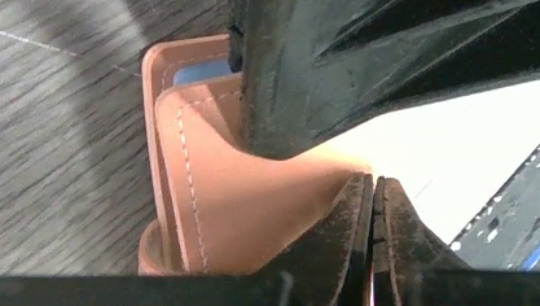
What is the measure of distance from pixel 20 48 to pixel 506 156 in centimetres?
19.0

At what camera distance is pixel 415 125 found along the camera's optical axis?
7.39 inches

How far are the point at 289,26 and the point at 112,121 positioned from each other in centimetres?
6.5

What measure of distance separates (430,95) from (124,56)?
66mm

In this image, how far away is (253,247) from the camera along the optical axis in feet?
0.444

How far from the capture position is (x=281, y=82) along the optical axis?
94 millimetres

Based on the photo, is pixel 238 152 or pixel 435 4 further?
pixel 238 152

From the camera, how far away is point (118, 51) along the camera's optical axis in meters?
0.125

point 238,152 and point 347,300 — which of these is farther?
point 238,152

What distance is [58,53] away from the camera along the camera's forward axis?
0.119 m

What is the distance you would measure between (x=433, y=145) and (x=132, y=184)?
4.28 inches

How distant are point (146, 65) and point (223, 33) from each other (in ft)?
0.066

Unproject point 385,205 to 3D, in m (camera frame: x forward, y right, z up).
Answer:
(0.115, 0.024, -0.011)

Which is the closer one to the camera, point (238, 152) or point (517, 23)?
point (517, 23)

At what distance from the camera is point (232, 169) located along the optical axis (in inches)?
4.91

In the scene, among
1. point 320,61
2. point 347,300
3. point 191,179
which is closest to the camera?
point 347,300

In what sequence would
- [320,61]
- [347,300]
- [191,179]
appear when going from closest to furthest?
[347,300], [320,61], [191,179]

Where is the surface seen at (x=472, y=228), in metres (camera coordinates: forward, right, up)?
(0.232, 0.087, -0.033)

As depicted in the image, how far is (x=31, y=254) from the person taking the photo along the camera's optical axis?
0.430ft

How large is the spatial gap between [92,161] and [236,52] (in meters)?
0.040

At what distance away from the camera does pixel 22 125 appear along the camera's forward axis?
12.1cm

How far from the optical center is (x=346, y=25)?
0.086 meters

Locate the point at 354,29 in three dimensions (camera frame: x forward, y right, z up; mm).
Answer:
(87, 13, 20)
